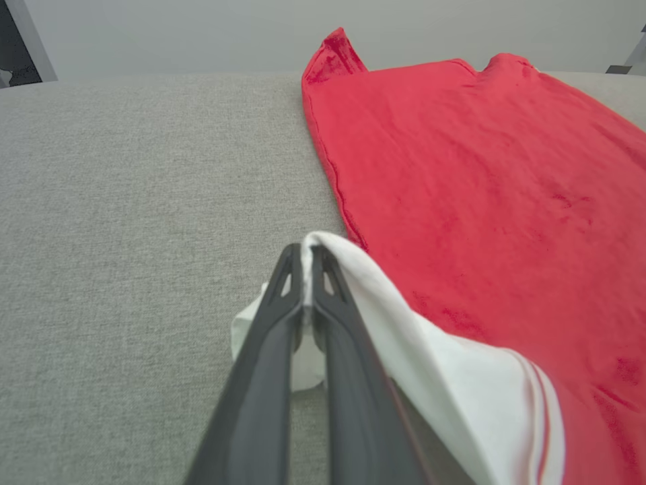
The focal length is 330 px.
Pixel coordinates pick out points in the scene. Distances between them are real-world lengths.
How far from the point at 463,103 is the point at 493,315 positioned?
0.235 m

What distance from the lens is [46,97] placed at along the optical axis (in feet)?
0.973

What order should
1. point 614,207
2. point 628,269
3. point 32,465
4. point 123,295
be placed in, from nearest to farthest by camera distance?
point 32,465 → point 123,295 → point 628,269 → point 614,207

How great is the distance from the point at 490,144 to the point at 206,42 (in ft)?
1.676

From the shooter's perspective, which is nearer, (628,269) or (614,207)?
(628,269)

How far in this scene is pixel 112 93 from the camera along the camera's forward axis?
0.997 ft

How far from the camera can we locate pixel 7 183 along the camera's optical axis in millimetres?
207

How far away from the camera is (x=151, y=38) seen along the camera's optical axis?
0.523m

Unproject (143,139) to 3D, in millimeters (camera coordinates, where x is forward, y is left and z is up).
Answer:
(248, 144, 83)

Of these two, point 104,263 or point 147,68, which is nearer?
point 104,263

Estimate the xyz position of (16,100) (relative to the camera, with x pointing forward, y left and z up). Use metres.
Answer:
(0.295, 0.314, 0.146)

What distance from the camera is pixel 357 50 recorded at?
1.990ft

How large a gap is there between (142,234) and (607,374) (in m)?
0.256

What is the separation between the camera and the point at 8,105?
28.5cm

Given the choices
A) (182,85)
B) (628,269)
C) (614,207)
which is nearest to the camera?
(628,269)

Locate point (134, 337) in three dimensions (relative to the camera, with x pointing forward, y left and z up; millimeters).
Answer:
(152, 92, -47)

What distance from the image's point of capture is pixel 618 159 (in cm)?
29.0

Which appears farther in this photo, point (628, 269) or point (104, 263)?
point (628, 269)

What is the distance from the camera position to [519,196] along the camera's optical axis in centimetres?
24.0

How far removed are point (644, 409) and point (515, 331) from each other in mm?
62

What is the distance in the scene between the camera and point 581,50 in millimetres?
696

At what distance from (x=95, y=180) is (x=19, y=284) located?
0.085 m

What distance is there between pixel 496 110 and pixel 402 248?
22.2 cm
